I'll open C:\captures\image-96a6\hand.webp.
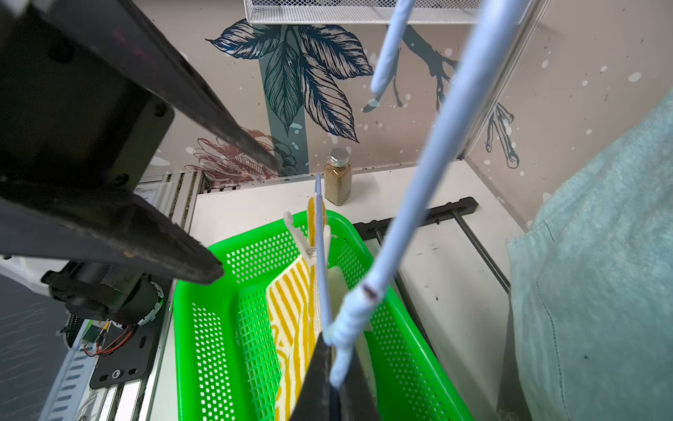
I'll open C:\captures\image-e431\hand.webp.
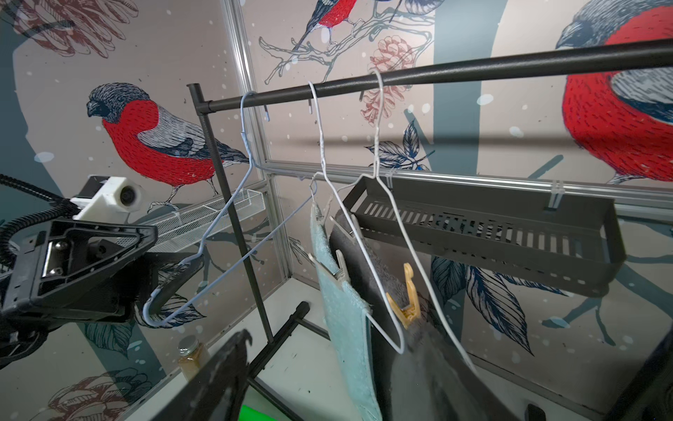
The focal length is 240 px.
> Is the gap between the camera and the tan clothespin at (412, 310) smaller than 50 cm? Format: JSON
{"answer": true}
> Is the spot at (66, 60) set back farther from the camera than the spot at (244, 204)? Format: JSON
{"answer": false}
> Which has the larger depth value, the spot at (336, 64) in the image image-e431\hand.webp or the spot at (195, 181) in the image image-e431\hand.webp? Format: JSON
{"answer": "spot at (195, 181) in the image image-e431\\hand.webp"}
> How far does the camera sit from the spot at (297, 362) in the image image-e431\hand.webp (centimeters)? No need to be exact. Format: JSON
{"answer_cm": 61}
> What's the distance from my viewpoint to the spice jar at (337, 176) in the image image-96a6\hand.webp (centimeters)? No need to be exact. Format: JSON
{"answer_cm": 49}
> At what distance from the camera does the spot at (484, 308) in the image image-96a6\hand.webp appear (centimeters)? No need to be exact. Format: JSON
{"answer_cm": 41}
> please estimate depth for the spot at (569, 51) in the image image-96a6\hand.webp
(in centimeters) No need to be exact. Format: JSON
{"answer_cm": 44}
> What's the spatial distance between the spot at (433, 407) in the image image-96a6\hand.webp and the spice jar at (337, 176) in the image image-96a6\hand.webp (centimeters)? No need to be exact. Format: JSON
{"answer_cm": 37}
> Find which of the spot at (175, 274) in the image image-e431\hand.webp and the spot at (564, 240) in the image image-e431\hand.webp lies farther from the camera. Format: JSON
{"answer": "spot at (564, 240) in the image image-e431\\hand.webp"}
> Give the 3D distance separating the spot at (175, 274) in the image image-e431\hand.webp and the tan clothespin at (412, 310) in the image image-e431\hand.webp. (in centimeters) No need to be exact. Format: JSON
{"answer_cm": 27}
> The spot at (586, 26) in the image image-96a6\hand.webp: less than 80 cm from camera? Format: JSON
{"answer": true}
